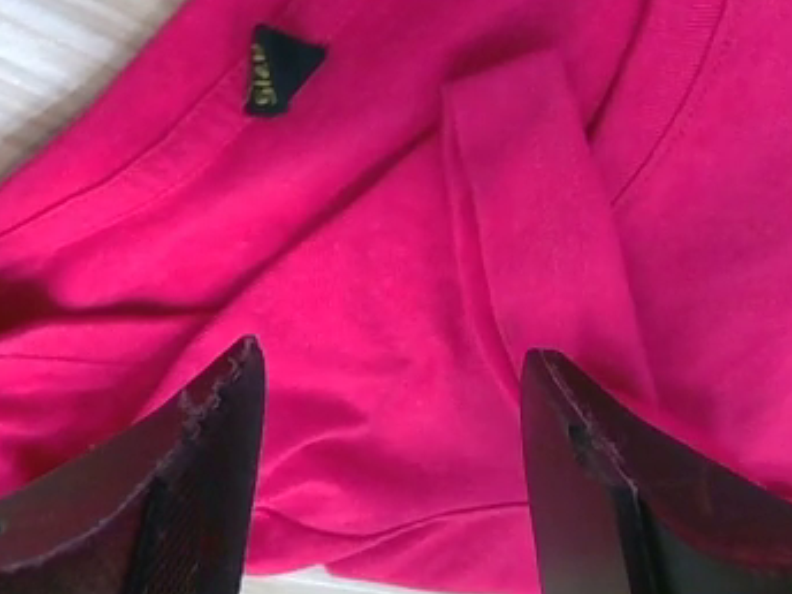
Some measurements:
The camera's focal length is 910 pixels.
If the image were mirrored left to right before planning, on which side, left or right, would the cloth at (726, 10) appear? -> Left.
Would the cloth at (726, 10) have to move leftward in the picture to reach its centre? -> Yes.
